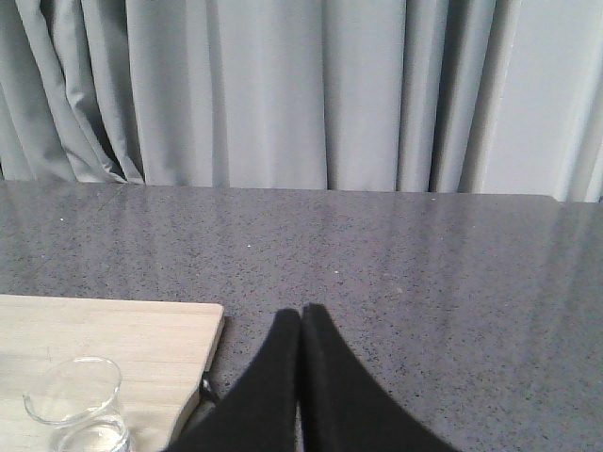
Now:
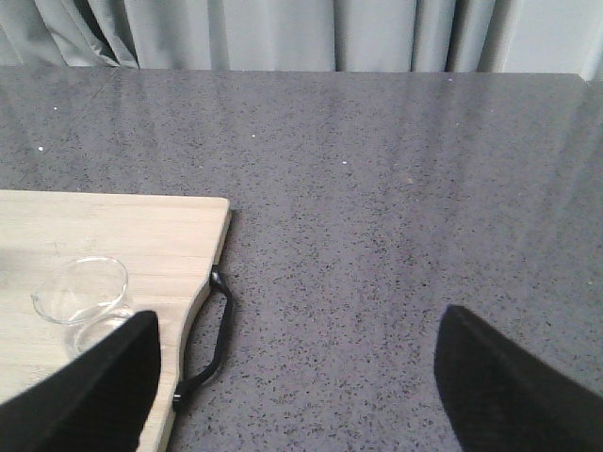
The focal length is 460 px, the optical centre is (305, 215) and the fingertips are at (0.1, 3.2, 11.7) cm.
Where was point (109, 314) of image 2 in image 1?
[96, 420]
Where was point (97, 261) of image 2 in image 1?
[91, 362]
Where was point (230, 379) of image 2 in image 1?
out of view
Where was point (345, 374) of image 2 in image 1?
out of view
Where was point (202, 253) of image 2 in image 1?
[193, 359]
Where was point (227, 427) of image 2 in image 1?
out of view
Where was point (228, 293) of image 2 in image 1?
[218, 401]
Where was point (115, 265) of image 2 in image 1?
[109, 366]
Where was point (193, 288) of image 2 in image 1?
[183, 395]
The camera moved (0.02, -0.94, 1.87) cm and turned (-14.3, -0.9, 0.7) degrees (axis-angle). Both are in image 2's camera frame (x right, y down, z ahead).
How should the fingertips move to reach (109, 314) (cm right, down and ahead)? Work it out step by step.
Match in image 1: (96, 420)
Lens distortion: small
With the camera's turn undone = (96, 420) rotated by (14.3, 0.9, -0.7) degrees = (121, 295)
Disparity in y = 295 - 314 = -19 px
Pixels from centre = 295 - 215 = 80 px
Depth = (focal length * move down - pixels from centre * move ahead) / disparity = (460 * (-0.94) - 80 * 1.87) / (-19) = (-432.4 - 149.6) / (-19) = -582 / (-19) = 30.6 cm
Right of the camera ≈ -12.9 cm
Down from the camera ≈ 6.5 cm
Offset = (right, down, depth) - fingertips = (-12.9, 6.5, 30.6) - (0.1, 3.2, 11.7) = (-13.0, 3.3, 18.9) cm
If I closed now, would that point be between the fingertips? no
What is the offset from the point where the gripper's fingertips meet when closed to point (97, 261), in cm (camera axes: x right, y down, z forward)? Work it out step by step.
Match in image 1: (91, 362)
Lens distortion: small, but there's too little parallax to triangulate reliably
Depth by eye ≈ 30.1 cm
Right of the camera ≈ -13.5 cm
Down from the camera ≈ 2.9 cm
Offset = (right, down, depth) - fingertips = (-13.5, 2.9, 30.1) - (0.1, 3.2, 11.7) = (-13.6, -0.3, 18.4) cm
If I closed now, would that point be between the fingertips? no
